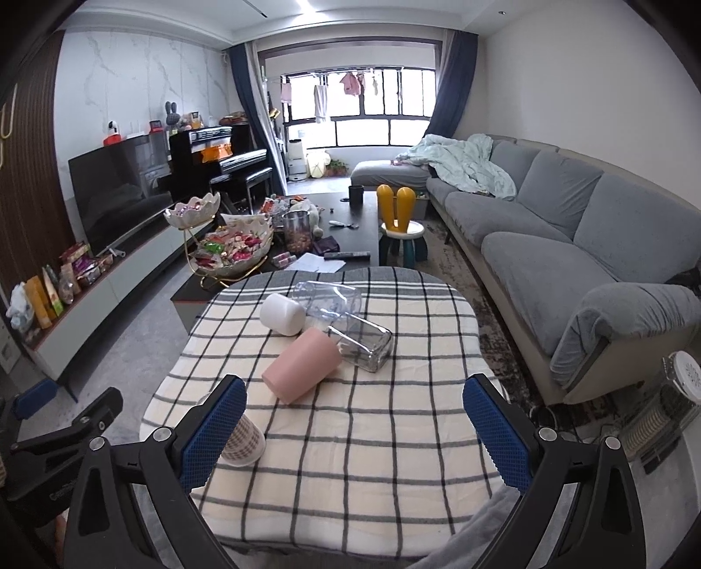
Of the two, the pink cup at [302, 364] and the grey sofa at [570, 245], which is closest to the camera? the pink cup
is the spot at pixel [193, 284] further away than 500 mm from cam yes
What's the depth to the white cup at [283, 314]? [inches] 17.7 in
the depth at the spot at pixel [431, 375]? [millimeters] 395 mm
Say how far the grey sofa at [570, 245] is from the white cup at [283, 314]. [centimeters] 133.5 cm
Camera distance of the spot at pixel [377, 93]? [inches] 127.1 in
